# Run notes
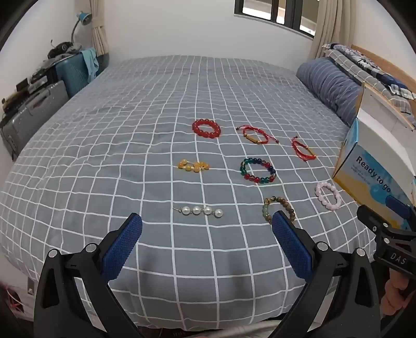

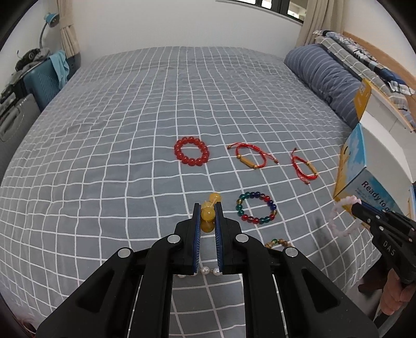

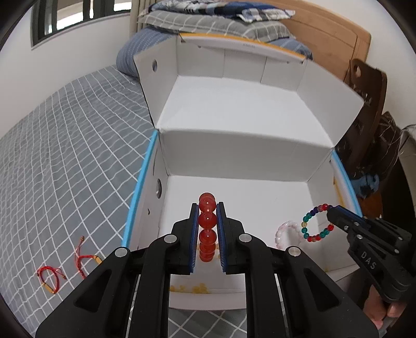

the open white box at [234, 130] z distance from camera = 23.6 centimetres
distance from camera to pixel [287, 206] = 29.4 centimetres
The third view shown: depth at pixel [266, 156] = 27.3 centimetres
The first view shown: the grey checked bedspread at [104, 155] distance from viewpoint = 28.7 centimetres
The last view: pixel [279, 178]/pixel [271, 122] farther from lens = pixel [279, 178]
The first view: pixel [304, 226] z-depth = 21.1 centimetres
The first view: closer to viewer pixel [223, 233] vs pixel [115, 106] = pixel [223, 233]
